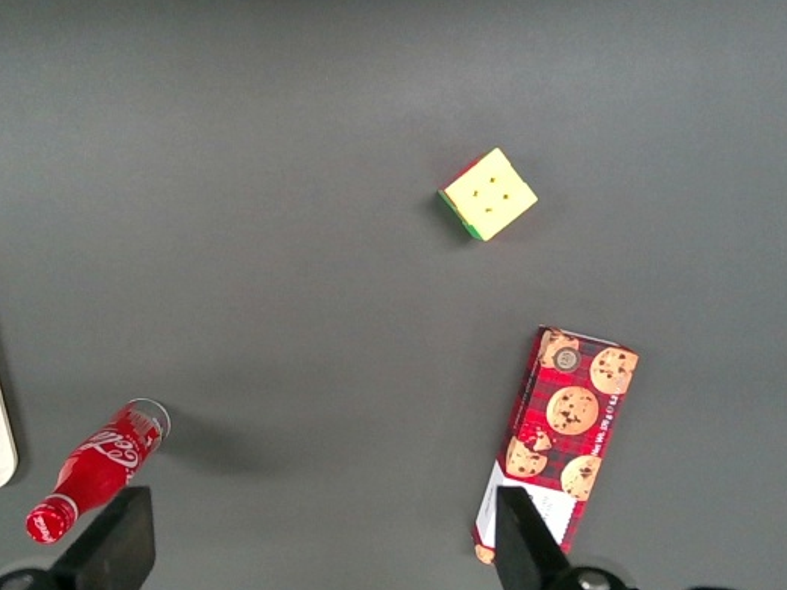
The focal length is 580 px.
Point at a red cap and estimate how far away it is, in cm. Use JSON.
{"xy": [50, 519], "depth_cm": 41.0}
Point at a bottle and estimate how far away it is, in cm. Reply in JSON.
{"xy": [100, 467], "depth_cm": 46.9}
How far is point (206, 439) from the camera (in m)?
0.590
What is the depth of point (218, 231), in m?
0.553
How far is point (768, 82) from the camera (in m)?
0.525
